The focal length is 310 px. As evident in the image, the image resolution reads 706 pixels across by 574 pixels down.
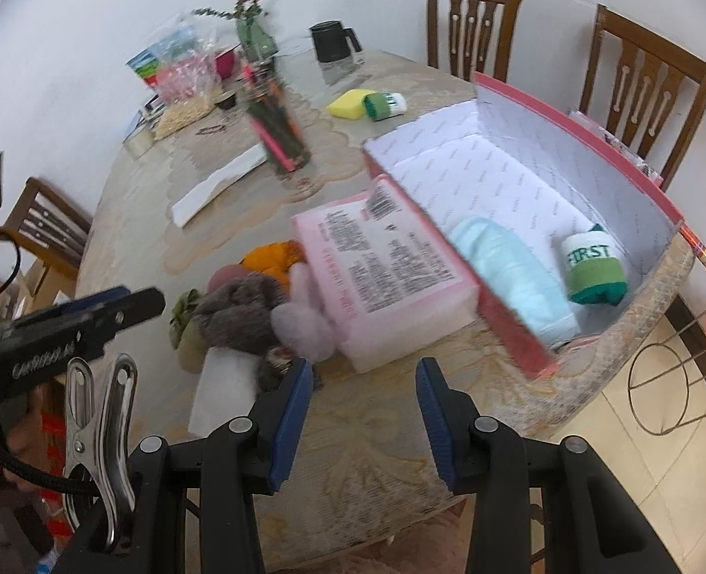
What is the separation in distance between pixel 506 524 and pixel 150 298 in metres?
0.199

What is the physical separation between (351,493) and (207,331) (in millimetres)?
157

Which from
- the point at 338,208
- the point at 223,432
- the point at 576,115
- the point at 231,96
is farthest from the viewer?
the point at 576,115

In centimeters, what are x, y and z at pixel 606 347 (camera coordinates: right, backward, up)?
(20.6, -18.7, -5.0)

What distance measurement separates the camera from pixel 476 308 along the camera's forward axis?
0.210 metres

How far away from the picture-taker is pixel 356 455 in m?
0.200

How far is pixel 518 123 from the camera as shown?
10.63 inches

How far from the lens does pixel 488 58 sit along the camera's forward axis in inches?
29.67

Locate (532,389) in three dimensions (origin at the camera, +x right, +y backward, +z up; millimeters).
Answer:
(131, -192, -76)

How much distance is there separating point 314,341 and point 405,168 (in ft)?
0.771

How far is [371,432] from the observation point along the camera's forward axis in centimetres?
20.6

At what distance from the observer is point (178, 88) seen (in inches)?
23.66

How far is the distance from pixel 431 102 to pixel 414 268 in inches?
14.38

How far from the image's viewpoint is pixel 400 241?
0.733 ft

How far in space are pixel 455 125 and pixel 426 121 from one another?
4.6 cm

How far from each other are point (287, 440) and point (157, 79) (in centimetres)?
91.8

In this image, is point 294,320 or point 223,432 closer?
point 223,432

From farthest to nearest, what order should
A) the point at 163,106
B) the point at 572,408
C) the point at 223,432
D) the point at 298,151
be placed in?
the point at 163,106 > the point at 298,151 > the point at 572,408 > the point at 223,432

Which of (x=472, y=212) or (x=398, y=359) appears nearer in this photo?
(x=398, y=359)

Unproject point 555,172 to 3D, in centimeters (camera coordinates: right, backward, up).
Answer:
(21.2, -26.0, 12.1)

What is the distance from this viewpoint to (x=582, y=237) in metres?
0.195

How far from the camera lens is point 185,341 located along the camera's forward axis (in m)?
0.239

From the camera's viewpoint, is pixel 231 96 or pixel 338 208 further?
pixel 231 96
